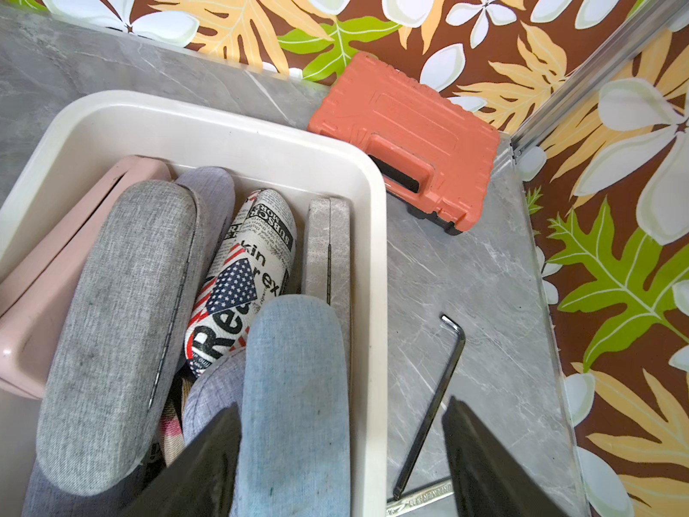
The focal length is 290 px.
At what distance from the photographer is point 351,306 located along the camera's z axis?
224 mm

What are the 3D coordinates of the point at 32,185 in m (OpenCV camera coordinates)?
(-0.183, -0.040, 0.162)

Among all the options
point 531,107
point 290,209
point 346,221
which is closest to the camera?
point 346,221

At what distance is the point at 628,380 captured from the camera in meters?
0.38

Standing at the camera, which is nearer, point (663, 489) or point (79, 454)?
point (79, 454)

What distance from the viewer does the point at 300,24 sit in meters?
0.44

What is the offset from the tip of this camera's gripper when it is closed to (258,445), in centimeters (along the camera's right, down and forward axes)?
(-3.5, 2.6, 3.1)

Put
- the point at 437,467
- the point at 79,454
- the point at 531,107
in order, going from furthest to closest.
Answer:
the point at 531,107 → the point at 437,467 → the point at 79,454

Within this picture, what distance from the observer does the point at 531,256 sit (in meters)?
0.48

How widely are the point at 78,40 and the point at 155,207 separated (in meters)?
0.46

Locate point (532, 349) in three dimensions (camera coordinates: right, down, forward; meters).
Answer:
(0.264, 0.120, 0.418)

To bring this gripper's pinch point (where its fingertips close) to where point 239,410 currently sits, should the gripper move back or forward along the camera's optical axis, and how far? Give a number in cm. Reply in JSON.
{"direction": "forward", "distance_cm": 4.9}

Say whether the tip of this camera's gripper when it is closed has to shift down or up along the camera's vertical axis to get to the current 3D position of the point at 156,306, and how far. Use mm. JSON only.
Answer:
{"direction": "up", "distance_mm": 27}

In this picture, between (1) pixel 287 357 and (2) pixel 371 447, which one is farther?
(2) pixel 371 447

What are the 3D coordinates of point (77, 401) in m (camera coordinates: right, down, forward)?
(-0.132, 0.066, 0.138)

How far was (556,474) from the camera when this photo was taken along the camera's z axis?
365mm

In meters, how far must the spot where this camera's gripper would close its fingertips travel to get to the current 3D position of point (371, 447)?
0.08

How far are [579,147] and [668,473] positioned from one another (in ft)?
1.42

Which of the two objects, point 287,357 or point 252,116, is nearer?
point 287,357

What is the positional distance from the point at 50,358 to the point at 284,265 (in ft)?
0.48

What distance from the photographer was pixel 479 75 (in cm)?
50.1

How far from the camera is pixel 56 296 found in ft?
0.48

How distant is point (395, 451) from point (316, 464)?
0.774 ft

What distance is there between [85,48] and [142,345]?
1.633ft

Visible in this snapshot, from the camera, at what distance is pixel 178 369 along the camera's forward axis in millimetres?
164

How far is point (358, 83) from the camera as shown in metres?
0.44

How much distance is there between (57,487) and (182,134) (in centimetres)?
21.6
